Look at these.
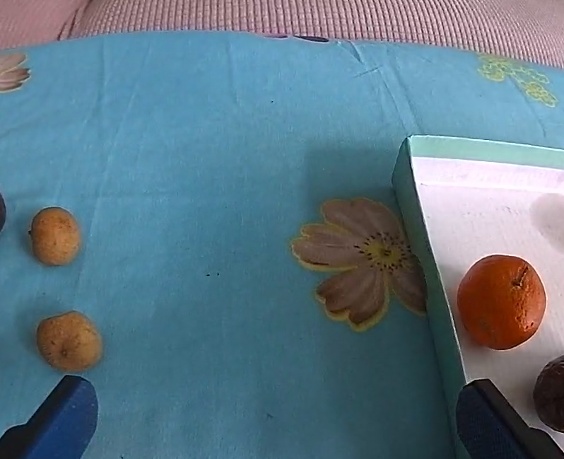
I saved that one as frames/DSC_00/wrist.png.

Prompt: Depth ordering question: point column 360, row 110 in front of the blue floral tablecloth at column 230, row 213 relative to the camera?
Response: nope

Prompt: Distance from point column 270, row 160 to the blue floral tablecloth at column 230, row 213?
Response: 41 mm

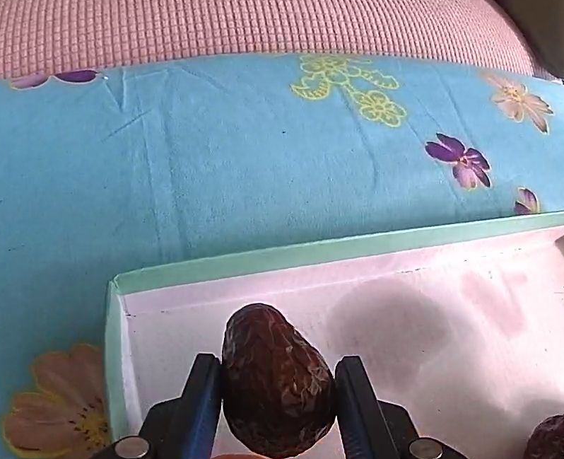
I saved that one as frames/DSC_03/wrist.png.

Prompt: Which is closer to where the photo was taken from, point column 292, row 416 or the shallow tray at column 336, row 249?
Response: point column 292, row 416

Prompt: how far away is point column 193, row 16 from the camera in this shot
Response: 298 mm

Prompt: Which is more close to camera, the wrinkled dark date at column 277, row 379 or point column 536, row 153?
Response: the wrinkled dark date at column 277, row 379

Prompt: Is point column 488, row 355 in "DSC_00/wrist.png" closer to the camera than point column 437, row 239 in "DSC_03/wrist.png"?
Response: yep

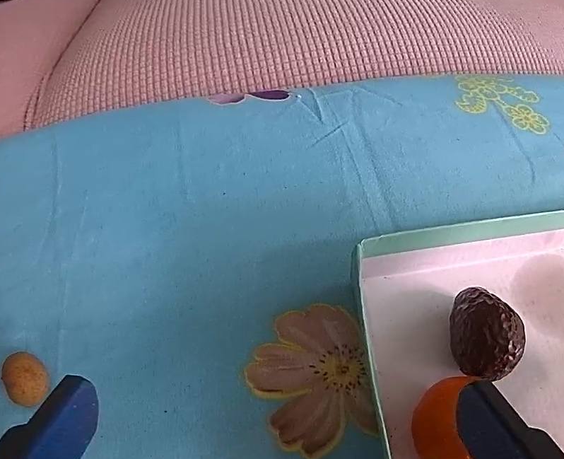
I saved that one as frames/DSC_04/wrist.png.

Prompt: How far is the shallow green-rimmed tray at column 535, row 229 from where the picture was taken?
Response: 198 mm

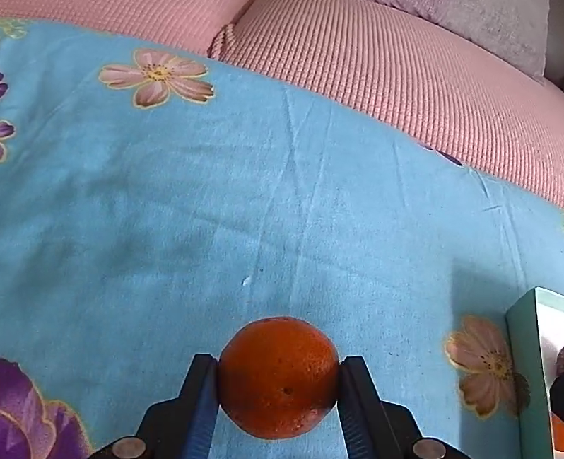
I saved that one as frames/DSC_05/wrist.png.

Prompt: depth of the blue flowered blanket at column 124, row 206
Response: 224 mm

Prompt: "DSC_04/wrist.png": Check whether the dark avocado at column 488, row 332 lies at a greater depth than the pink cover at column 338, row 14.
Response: nope

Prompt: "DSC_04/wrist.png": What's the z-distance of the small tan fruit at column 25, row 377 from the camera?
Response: 167 mm

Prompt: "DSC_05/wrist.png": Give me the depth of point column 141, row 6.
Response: 409 mm

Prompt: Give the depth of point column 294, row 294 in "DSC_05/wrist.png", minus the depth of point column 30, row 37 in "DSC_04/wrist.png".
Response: -249 mm

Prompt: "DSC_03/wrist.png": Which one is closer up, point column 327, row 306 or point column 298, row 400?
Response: point column 298, row 400

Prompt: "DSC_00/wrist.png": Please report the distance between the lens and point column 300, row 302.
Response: 177 mm

